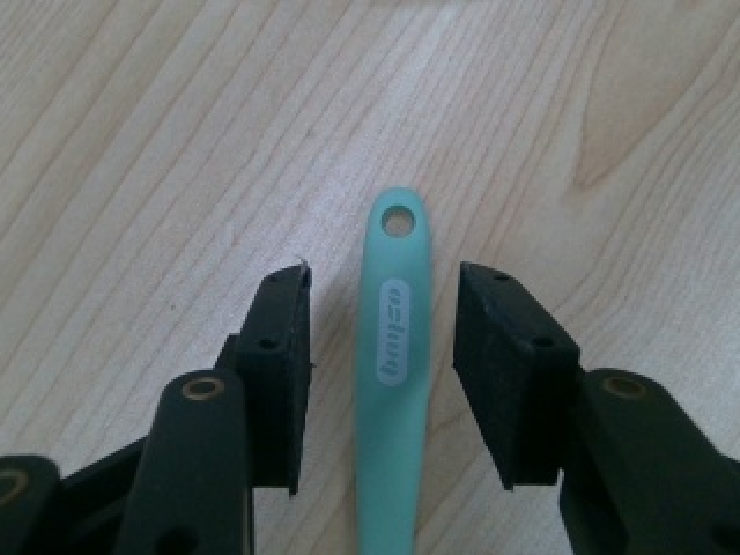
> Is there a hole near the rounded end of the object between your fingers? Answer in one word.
Yes
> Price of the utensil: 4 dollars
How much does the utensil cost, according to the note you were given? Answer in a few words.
4 dollars
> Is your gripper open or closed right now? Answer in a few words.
It is open
> Could you check if the surface at <56, 280> is closer to the camera than 200 millimetres?
yes
> Give the depth of the surface at <165, 415> relative to the camera. Report lengths in millimetres. No need to be exact.
63 millimetres
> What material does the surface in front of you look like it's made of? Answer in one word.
Wood
> Estimate how far the surface at <715, 334> lies from the mint-green plastic handle at <394, 382> in the physical scene. Report lengths in millimetres. No need to be exact.
78 millimetres
> From the camera, how far is the mint-green plastic handle at <394, 382>? Report lengths in millimetres. No need to be exact.
119 millimetres
